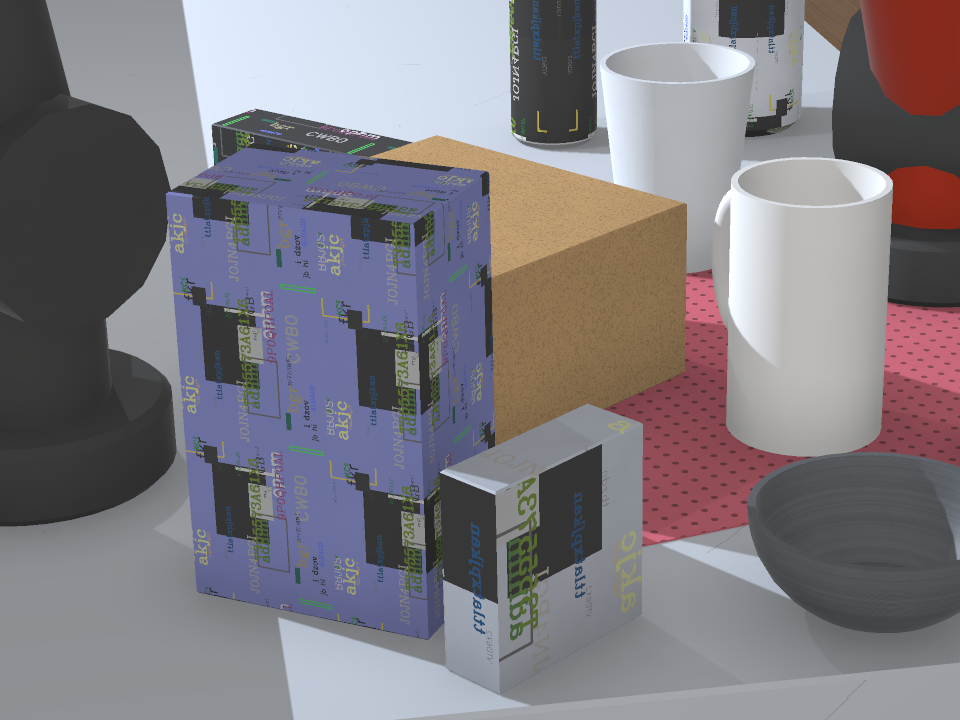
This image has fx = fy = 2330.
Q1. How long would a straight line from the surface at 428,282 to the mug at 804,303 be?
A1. About 22.3 centimetres.

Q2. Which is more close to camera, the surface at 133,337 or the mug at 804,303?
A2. Going with the mug at 804,303.

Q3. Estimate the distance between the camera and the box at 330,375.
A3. 84.9 centimetres.

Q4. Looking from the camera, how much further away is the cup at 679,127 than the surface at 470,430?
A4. By about 30.2 centimetres.

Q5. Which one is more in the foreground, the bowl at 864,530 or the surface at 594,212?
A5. Going with the bowl at 864,530.

